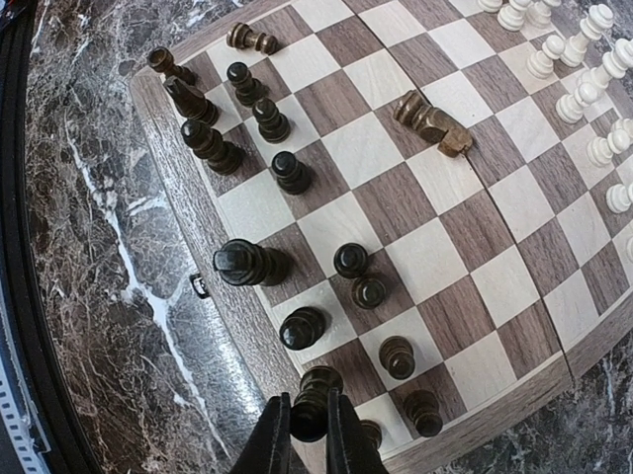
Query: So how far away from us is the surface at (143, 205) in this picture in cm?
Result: 20.0 centimetres.
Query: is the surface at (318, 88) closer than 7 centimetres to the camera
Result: No.
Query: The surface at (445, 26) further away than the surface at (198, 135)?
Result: Yes.
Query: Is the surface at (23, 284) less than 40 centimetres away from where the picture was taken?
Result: Yes.
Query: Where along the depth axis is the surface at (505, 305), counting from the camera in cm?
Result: 14.0 centimetres.
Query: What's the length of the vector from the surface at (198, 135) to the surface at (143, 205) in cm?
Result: 9.5 centimetres.
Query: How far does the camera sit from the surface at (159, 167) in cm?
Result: 17.4 centimetres.
